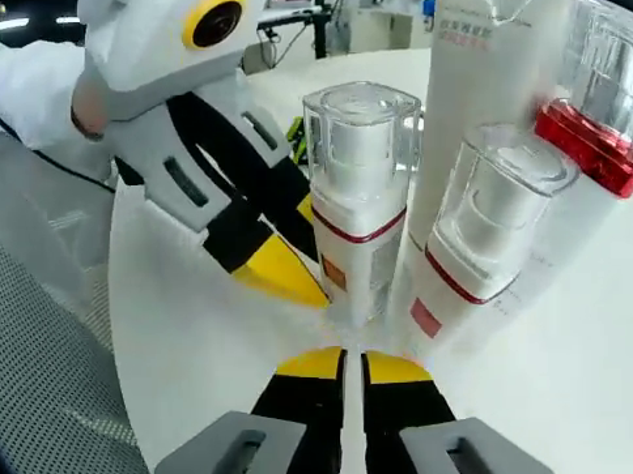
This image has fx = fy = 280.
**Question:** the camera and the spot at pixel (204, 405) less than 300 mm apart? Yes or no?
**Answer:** yes

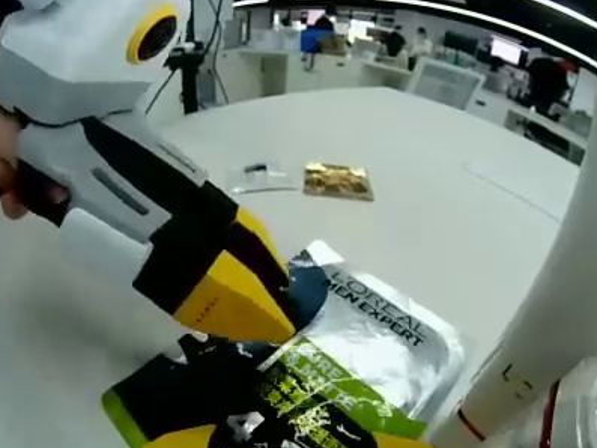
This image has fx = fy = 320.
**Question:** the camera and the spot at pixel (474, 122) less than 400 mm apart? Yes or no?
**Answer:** no

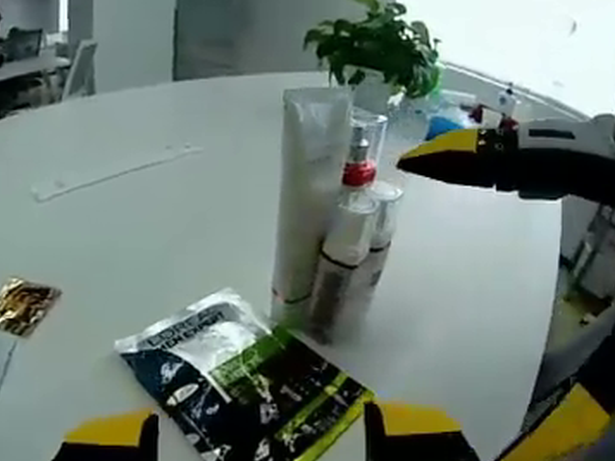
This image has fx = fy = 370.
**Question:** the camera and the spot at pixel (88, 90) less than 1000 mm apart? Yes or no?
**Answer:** no

